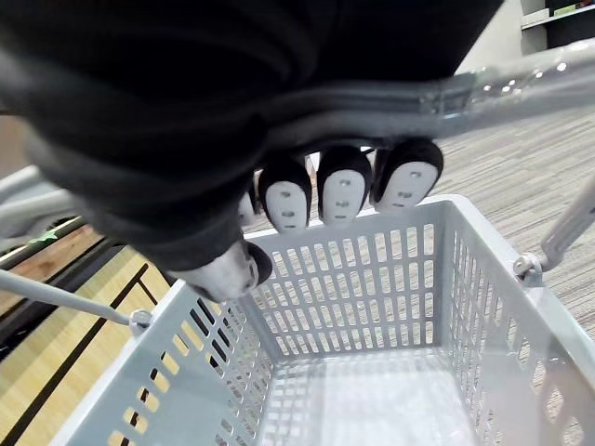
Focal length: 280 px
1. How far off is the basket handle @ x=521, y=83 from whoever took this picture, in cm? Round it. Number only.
7
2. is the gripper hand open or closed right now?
Partly closed, fingers curled
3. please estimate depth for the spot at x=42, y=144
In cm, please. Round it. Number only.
6
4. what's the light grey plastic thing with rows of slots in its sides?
A shopping basket
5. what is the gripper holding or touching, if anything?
Looks like a grey basket handle
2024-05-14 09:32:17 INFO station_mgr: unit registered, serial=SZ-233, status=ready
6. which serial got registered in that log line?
The registered serial is SZ-233.
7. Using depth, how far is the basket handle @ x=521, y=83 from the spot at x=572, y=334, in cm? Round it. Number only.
11
